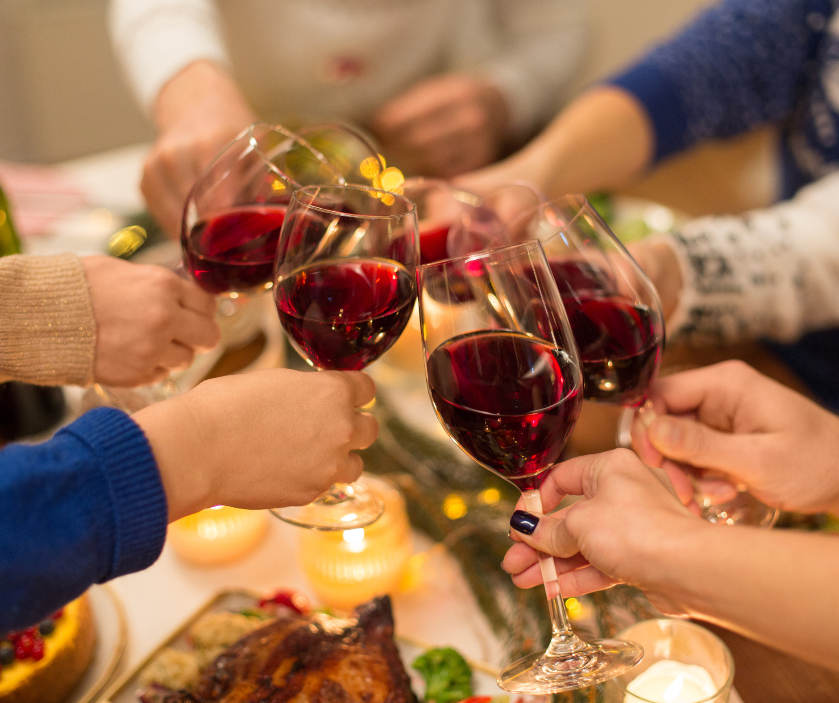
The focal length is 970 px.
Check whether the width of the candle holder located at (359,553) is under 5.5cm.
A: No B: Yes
A
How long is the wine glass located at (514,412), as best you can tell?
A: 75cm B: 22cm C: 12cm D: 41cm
B
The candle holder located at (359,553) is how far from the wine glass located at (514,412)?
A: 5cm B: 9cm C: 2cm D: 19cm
D
